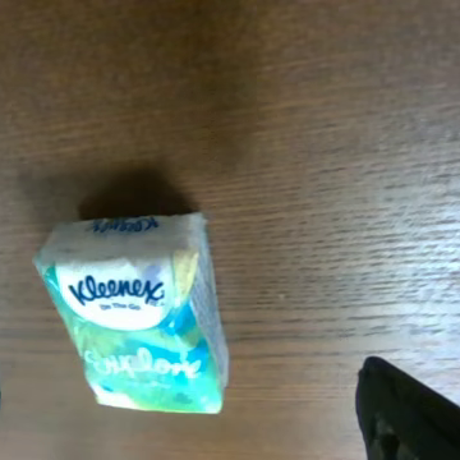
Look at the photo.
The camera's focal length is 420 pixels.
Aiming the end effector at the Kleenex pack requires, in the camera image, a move up.
